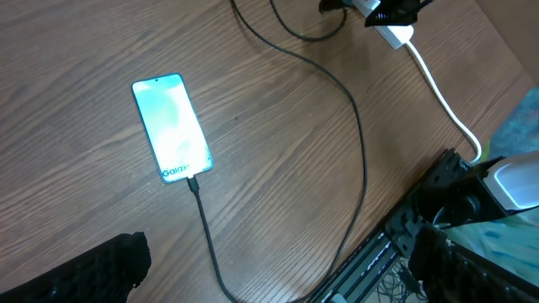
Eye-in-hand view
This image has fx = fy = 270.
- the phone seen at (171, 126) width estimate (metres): 0.074
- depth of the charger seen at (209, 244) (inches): 15.3
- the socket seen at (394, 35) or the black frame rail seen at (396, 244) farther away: socket
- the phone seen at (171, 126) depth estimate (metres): 0.402
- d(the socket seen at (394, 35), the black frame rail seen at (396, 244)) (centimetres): 41.5
